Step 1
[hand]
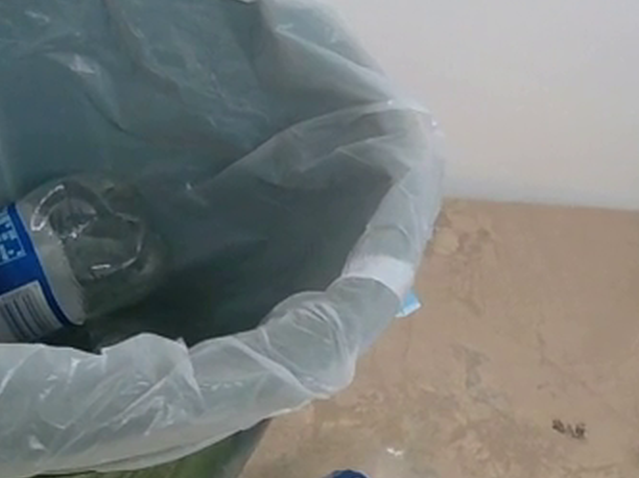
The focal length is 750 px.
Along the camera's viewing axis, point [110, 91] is 329 mm out.
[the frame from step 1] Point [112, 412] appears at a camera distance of 138 mm.
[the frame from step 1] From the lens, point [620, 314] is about 688 mm away.
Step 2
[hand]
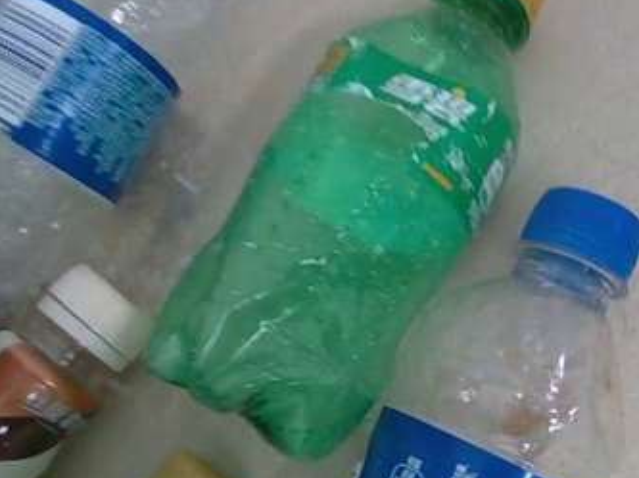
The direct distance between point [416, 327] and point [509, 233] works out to 54 mm.
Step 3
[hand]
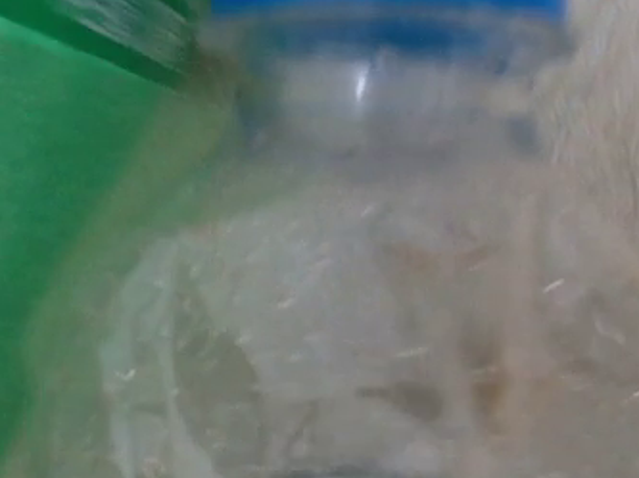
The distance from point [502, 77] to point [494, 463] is 45 mm.
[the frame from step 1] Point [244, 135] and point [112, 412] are 189 mm apart.
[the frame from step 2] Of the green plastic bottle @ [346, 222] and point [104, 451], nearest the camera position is the green plastic bottle @ [346, 222].
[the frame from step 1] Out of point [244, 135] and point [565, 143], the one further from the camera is point [565, 143].
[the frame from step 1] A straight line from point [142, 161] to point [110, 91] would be 33 mm long.
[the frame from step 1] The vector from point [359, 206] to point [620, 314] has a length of 534 mm.
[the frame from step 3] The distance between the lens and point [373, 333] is 67 mm.
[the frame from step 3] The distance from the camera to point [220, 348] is 67 mm.
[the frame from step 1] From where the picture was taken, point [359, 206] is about 235 mm away.
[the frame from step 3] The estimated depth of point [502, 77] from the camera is 86 mm.
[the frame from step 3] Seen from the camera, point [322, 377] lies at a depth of 64 mm.
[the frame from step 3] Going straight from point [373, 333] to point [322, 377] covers 6 mm.
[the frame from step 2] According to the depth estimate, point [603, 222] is 184 mm from the camera.
